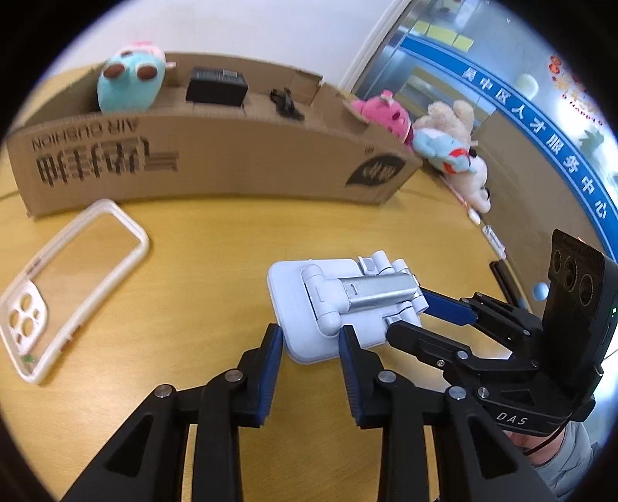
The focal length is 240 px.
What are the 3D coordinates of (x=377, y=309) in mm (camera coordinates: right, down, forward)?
(43, 27, 147)

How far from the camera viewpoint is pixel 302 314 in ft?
0.417

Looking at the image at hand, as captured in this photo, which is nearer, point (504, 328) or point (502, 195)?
point (504, 328)

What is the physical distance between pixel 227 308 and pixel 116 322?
8.0cm

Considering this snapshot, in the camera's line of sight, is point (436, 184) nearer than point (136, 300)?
No

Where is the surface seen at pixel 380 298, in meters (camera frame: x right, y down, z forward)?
(0.043, 0.019, 0.141)

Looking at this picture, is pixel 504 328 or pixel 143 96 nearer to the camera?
pixel 504 328

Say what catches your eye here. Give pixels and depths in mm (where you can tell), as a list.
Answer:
- phone case (73, 286)
- stand (340, 305): 126 mm
- box (216, 158): 160 mm
- table (193, 270): 156 mm
- plush (129, 82)

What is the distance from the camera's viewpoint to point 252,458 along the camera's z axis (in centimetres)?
10.4

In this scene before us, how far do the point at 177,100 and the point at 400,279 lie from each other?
40.1cm

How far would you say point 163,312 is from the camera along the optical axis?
5.13 inches

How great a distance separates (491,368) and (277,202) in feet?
0.736

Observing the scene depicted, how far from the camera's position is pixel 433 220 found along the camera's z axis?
15.13 inches

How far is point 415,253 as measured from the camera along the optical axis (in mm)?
291

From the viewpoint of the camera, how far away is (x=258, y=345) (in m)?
0.148

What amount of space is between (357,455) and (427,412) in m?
0.106

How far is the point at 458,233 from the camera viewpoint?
0.419m

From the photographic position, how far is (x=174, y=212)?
173 millimetres
